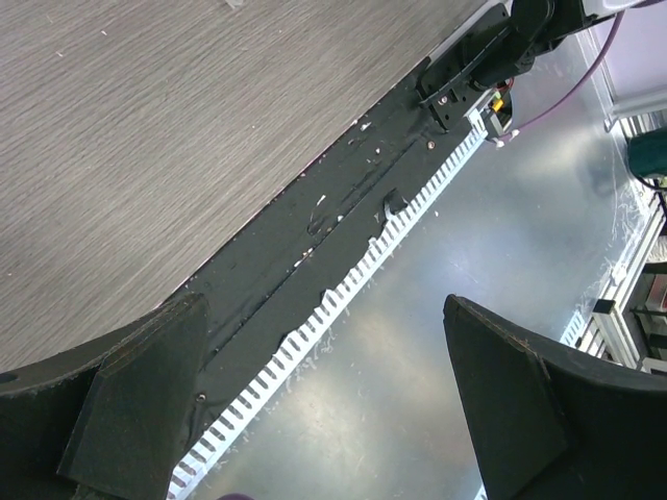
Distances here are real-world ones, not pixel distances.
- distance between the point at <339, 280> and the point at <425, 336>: 0.139 m
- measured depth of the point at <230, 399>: 0.347 m
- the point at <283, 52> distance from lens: 0.367 m
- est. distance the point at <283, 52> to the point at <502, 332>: 0.343 m
